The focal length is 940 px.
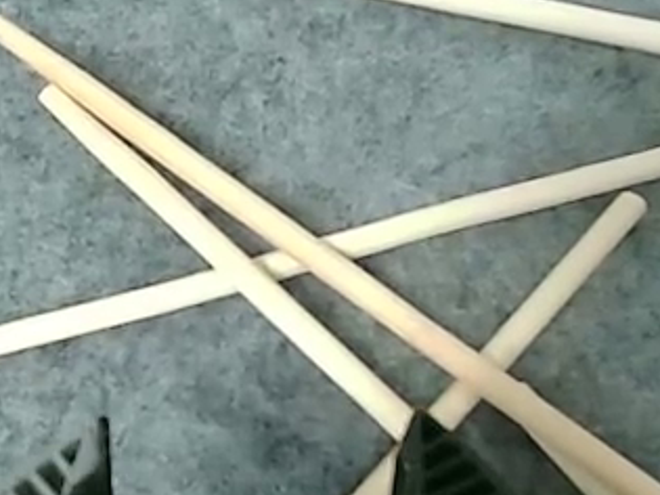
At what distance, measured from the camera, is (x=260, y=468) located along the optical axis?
6.13 inches

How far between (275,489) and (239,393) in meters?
0.017

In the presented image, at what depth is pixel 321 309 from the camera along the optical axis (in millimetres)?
165

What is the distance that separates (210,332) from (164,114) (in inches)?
1.69

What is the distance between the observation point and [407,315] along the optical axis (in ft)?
0.525

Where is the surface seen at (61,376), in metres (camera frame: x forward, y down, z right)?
(0.159, 0.022, -0.046)

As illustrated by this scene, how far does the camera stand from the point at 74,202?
0.557 feet

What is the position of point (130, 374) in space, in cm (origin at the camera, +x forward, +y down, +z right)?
(16.0, 2.2, -3.4)

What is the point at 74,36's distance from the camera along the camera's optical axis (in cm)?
18.1

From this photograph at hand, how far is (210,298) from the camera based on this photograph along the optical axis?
0.534 ft

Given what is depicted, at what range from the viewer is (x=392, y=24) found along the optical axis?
0.605ft

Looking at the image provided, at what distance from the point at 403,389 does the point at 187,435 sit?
1.47 inches

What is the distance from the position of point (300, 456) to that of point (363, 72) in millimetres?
72

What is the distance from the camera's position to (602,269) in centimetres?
17.0

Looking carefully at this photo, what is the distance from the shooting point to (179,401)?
159 mm

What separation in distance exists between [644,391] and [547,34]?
6.7 centimetres

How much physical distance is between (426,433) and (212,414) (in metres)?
0.044

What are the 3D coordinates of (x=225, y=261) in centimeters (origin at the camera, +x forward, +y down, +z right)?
(16.2, 0.2, -1.8)
